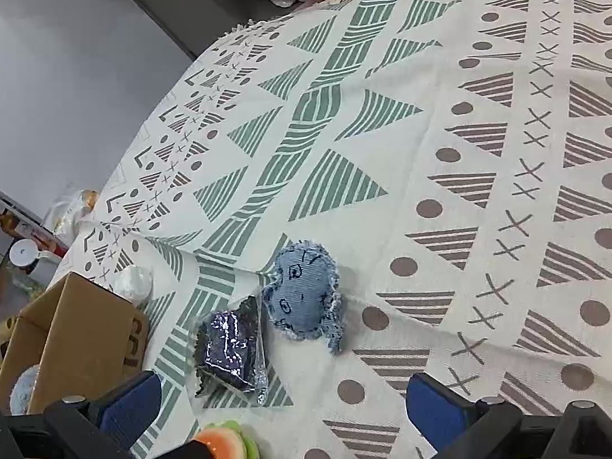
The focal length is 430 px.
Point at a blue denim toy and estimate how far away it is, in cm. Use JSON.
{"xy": [303, 300], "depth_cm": 25.5}
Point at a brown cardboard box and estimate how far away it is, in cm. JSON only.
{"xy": [86, 336], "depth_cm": 33.2}
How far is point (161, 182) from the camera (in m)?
0.55
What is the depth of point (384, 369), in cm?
23.4
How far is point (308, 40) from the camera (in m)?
0.49
